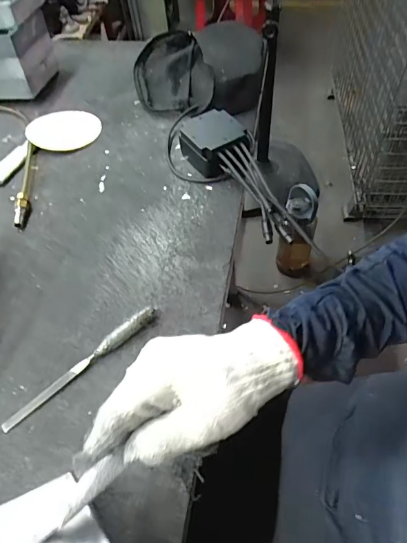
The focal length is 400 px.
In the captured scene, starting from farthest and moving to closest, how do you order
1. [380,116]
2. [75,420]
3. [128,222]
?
[380,116] > [128,222] > [75,420]

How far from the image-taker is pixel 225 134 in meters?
0.543

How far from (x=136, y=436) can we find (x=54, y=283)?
262 mm

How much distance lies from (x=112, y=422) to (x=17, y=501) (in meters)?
0.098

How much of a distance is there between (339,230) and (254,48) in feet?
3.047

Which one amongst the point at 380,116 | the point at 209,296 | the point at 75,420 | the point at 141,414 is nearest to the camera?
the point at 141,414

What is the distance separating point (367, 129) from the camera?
138.5 centimetres

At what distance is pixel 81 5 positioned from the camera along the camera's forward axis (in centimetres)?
167.0

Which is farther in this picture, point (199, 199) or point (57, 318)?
point (199, 199)

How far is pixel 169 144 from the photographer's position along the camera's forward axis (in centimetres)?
62.4

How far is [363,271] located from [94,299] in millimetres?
287

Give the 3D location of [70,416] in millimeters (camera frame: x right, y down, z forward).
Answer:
(-125, 135, 376)

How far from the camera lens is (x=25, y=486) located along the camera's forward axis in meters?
0.342

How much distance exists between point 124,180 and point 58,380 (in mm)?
307

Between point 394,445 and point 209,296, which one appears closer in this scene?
point 394,445

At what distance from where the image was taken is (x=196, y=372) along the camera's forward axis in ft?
0.912

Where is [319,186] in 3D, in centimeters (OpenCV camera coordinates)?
(49.4, -36.1, 171.6)

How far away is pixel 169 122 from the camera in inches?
25.44

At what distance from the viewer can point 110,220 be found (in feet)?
1.760

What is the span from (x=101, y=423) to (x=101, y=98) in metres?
0.623

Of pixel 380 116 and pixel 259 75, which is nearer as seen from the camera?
pixel 259 75

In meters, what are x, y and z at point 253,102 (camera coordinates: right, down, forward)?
(0.085, -0.286, 0.680)

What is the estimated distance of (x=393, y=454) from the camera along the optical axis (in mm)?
351
